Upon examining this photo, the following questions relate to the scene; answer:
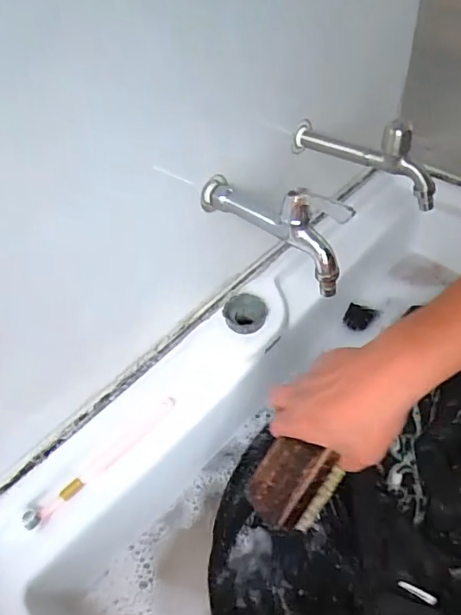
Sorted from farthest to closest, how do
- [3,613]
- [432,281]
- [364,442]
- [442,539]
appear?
[432,281], [442,539], [3,613], [364,442]

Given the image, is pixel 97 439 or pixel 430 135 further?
pixel 430 135

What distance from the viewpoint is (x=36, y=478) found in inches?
19.43

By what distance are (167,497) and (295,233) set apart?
34.9cm

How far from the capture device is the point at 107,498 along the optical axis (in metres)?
0.499

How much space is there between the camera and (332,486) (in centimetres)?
44.2

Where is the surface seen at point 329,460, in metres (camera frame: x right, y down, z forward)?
(0.085, 0.132, 0.424)

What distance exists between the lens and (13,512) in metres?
0.478

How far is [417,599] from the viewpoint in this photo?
0.439 metres

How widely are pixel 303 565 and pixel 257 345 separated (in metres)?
0.241

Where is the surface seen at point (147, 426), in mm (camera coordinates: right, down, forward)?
(-91, 130, 538)

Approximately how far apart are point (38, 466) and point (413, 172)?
1.603 ft

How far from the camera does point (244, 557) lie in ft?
1.718

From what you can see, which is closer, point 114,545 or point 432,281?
point 114,545

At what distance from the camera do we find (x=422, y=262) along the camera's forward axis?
2.644 ft

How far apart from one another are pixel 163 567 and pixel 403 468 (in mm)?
296

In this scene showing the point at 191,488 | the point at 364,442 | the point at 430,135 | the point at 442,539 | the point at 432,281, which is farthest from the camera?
the point at 430,135

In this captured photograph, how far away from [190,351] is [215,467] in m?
0.146

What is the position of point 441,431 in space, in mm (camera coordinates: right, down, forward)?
(251, 147, 585)

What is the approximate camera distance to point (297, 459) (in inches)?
17.39

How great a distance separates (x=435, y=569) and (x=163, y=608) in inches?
11.12

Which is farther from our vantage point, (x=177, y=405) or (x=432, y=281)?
(x=432, y=281)

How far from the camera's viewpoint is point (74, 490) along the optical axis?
49.3 centimetres
